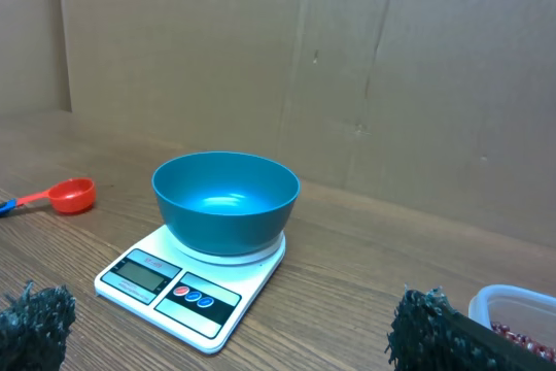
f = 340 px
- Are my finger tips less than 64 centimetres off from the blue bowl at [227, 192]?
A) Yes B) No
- A)
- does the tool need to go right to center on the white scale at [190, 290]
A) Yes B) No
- B)
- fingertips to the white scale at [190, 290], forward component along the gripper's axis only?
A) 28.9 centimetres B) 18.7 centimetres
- B)
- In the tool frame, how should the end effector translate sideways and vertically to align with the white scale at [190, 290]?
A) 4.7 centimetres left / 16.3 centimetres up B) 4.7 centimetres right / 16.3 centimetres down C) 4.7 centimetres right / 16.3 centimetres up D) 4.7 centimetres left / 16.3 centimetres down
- D)
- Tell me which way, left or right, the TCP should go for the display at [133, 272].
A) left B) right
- A)
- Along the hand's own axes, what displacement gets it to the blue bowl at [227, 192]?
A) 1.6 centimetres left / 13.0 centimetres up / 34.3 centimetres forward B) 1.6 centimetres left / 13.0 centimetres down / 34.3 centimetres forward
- B)
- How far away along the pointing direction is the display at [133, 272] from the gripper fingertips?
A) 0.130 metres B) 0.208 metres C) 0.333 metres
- B)
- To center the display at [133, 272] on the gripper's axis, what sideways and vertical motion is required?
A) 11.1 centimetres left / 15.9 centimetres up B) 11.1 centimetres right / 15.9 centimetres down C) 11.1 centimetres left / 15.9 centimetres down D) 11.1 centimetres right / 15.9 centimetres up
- C)
